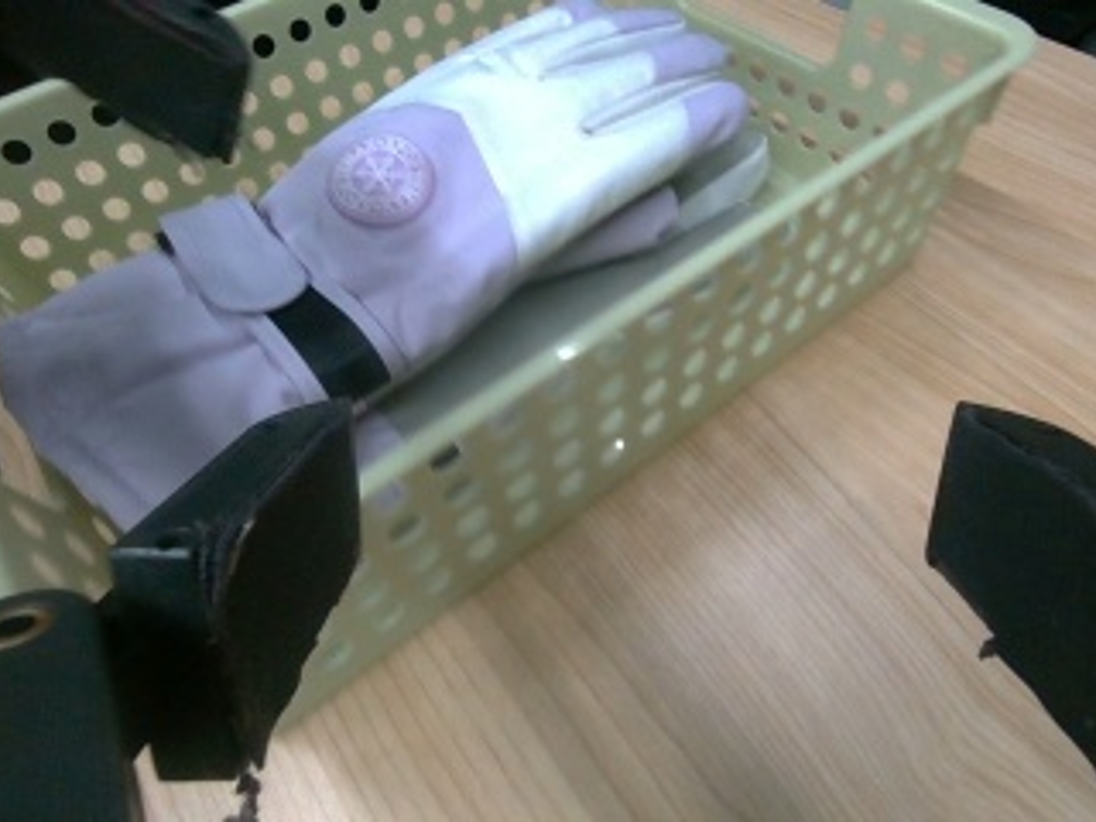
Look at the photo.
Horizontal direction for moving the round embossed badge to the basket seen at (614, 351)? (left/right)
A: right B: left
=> A
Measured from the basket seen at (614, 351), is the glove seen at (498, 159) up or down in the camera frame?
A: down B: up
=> B
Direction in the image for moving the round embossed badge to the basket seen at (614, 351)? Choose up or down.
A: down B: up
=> A
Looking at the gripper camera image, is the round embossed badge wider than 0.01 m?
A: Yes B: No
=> A
